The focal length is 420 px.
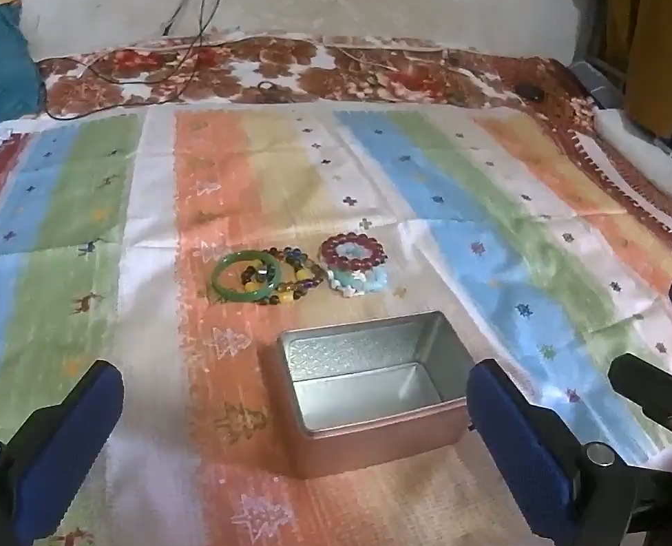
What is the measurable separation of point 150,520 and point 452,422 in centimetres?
22.6

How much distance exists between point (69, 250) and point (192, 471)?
0.988 feet

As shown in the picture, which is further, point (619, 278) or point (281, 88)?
point (281, 88)

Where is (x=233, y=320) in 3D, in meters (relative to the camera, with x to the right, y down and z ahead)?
(-0.097, 0.046, 0.395)

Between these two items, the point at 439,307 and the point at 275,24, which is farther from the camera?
the point at 275,24

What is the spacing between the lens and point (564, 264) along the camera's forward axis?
1.773 feet

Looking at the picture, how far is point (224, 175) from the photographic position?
582mm

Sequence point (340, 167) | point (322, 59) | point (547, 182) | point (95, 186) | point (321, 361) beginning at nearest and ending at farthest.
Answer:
1. point (321, 361)
2. point (95, 186)
3. point (340, 167)
4. point (547, 182)
5. point (322, 59)

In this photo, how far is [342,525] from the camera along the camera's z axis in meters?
0.26

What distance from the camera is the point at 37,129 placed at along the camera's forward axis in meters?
0.64

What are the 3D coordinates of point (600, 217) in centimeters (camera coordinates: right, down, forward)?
(49.1, -9.3, 66.6)

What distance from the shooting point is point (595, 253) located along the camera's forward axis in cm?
57.0

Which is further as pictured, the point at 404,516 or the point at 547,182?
the point at 547,182

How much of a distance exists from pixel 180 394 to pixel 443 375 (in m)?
0.22

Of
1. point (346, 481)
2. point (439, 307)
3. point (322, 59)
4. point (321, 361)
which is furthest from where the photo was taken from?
point (322, 59)

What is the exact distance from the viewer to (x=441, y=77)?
39.63 inches

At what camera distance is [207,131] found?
0.67m

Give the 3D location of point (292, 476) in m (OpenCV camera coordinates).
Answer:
(-0.029, 0.152, 0.288)

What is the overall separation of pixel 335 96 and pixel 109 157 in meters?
0.52

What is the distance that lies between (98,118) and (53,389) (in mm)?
600

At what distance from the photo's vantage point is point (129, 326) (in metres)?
0.36

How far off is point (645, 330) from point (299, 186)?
52.7cm

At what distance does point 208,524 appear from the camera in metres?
0.24
